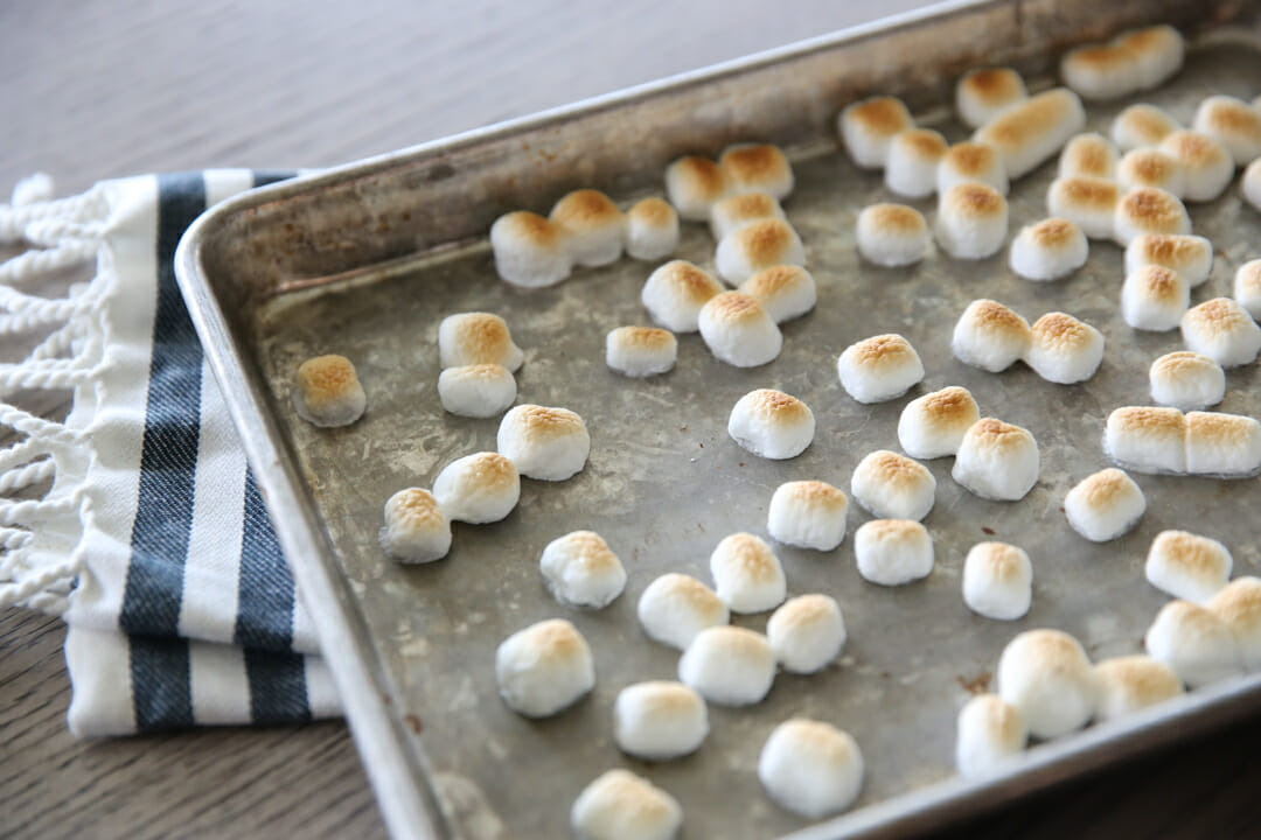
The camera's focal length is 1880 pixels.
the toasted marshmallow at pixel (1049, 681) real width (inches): 0.7
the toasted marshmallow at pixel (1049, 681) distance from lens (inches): 11.5
